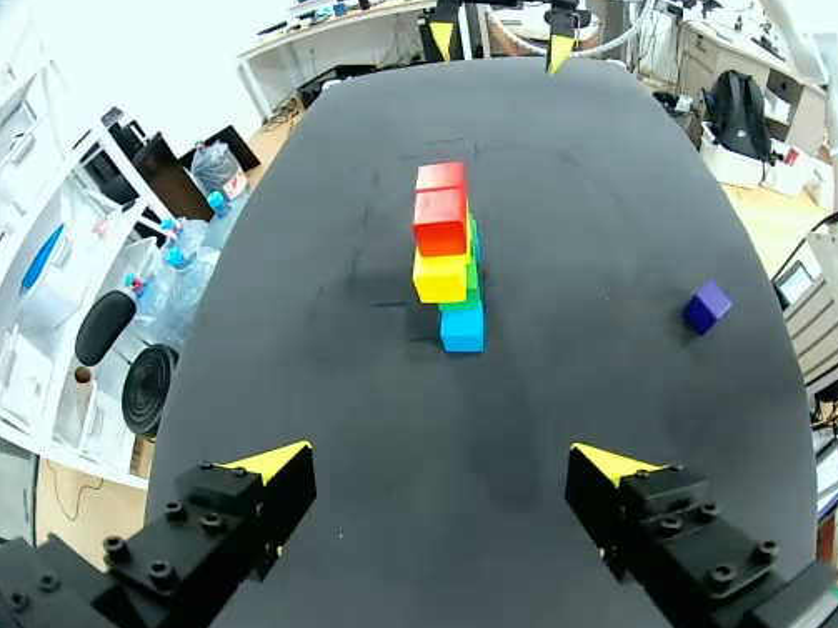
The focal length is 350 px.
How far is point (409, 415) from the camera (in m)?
0.265
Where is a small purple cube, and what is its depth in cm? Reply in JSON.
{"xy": [710, 304], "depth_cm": 23.2}
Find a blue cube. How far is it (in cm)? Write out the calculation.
Position in the image: (462, 325)
Opposite edges: (440, 327), (483, 327)
Apparent span = 483 − 440 = 43 px
Physical span ≈ 3.2 cm
Distance from the camera = focal length × physical span / apparent span = 350 × 3.2 / 43 = 26.0 cm
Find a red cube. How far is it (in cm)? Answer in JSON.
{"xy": [440, 222], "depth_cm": 19.9}
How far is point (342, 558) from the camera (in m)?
0.213
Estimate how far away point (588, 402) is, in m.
0.246
